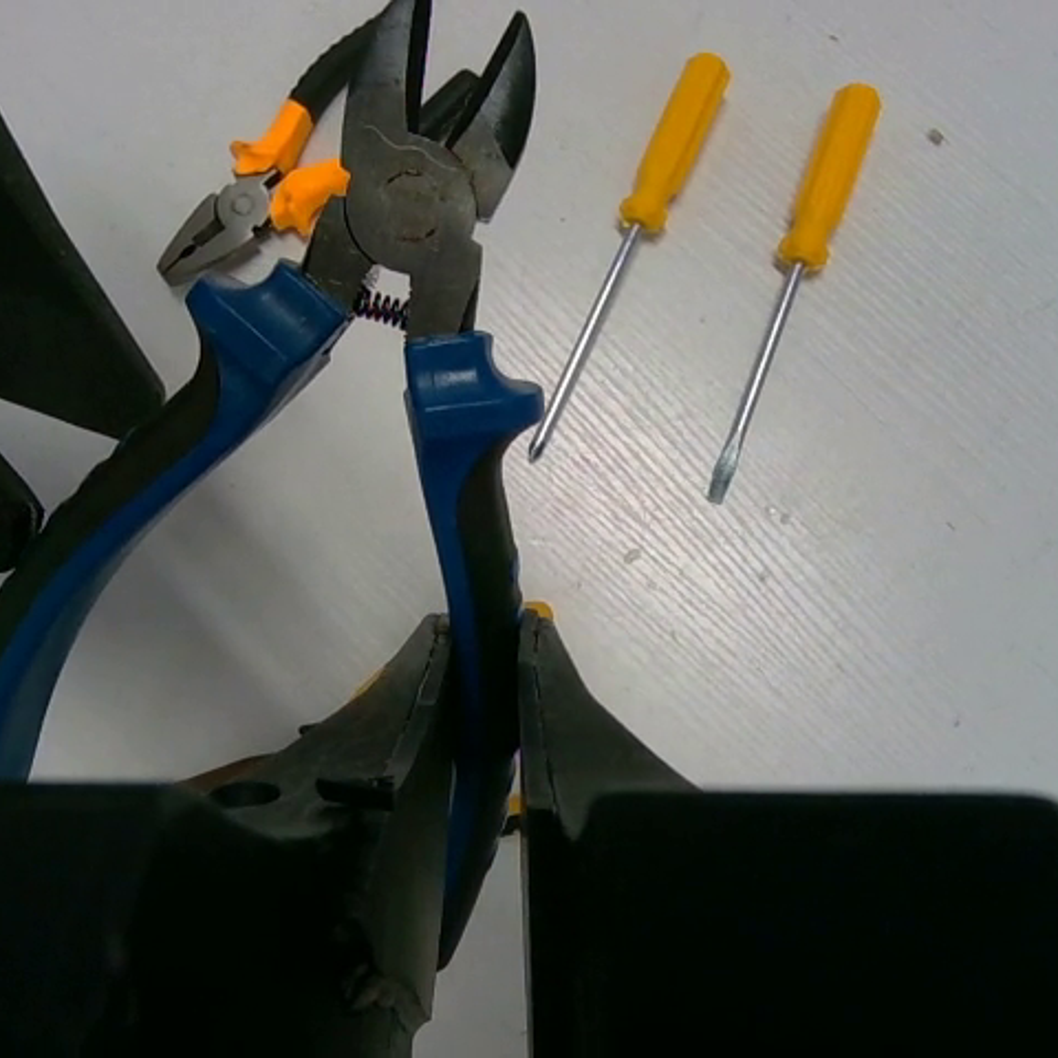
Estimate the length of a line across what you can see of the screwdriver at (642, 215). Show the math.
Actual span ≈ 16.2 cm
Endpoints: (532, 459), (715, 56)
Span in the image = √((715 - 532)² + (459 - 56)²) = 443 px
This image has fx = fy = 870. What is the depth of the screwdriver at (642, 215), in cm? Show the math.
Distance = focal length × actual span / span in the image = 870 × 16.2 / 443 = 31.8 cm
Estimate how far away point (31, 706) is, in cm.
13.7
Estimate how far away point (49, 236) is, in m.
0.157
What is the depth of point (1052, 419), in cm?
30.6
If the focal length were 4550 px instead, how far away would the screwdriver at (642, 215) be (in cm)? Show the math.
Distance = focal length × actual span / span in the image = 4550 × 16.2 / 443 = 166.4 cm
